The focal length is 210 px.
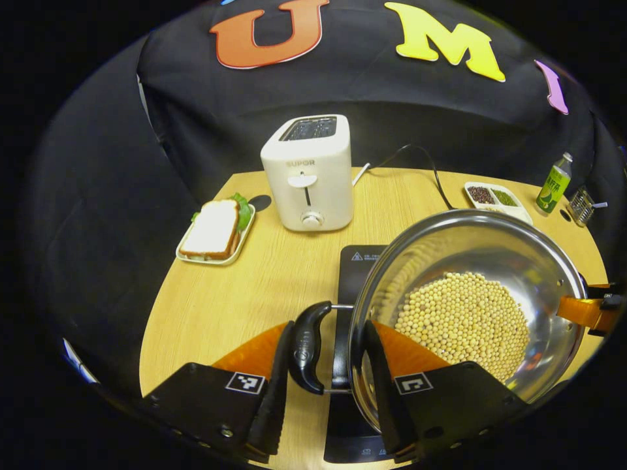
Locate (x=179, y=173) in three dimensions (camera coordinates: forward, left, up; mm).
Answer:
(539, 429, 218)

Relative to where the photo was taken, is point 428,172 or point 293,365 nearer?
point 293,365

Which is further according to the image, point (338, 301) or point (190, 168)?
point (190, 168)

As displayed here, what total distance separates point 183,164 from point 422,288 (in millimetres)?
705

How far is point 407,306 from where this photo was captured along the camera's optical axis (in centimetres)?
17.8

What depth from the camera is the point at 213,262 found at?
11.72 inches

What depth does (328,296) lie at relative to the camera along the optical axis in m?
0.26

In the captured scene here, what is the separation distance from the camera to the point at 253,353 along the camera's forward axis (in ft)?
0.31

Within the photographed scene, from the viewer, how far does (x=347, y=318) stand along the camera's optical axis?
0.635ft

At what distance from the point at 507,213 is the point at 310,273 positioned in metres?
0.42

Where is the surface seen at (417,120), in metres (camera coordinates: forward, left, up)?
(0.394, -0.245, 0.325)

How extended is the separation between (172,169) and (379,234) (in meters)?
0.62

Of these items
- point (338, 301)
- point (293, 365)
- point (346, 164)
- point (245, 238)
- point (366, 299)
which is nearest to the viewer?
point (293, 365)

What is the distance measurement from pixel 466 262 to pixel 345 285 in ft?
0.47

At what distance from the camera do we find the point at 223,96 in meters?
0.38

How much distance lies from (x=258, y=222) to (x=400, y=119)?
0.42 metres

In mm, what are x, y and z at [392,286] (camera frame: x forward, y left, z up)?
(169, -69, -52)

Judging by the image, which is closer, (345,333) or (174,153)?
(345,333)

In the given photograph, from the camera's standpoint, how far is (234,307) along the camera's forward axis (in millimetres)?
260

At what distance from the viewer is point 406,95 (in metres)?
0.35

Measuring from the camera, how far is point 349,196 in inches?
11.73

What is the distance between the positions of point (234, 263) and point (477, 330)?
1.121ft

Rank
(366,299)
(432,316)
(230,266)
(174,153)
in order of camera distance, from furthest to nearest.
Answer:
(174,153) → (230,266) → (432,316) → (366,299)
